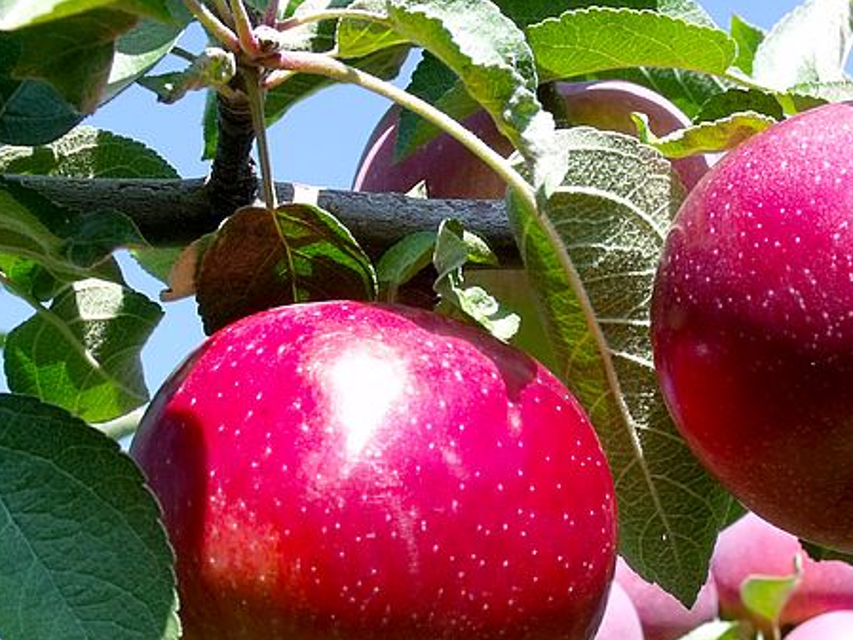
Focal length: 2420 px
[request] So how long's the green leaf at [618, 344]?
[reply] 8.6 centimetres
